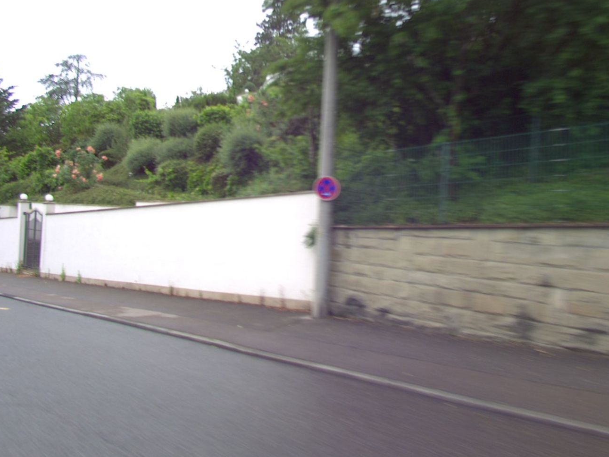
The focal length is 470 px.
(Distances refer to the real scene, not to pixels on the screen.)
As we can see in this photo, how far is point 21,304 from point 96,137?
791 inches

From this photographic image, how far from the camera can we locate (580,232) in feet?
20.4

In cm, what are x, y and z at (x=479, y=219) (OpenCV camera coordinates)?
(277, -14, 754)

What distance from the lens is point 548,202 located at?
693 cm

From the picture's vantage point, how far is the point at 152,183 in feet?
64.3

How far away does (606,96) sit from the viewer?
24.1 feet

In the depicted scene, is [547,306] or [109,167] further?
[109,167]

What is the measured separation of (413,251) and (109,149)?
85.5 ft

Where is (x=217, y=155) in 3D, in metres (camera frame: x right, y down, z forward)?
(-3.28, -2.68, 17.50)

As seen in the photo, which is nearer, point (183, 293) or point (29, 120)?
point (183, 293)

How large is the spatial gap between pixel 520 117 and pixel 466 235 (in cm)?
519

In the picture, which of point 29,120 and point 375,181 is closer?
point 375,181

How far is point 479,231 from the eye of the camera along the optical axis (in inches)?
277

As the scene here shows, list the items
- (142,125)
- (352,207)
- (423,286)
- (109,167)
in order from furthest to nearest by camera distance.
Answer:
(142,125) → (109,167) → (352,207) → (423,286)

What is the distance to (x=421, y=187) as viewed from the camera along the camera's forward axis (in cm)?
896

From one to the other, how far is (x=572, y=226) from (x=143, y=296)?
9740 millimetres

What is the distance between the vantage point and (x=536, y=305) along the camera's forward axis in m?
6.45

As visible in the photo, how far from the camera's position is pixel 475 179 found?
8.99 m

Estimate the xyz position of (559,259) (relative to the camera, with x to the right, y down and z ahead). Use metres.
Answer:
(3.35, 0.40, 6.30)

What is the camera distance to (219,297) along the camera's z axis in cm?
1071

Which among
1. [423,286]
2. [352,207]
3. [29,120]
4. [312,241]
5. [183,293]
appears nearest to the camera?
[423,286]

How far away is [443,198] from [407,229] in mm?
1226

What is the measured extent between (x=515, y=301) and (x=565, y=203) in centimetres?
151
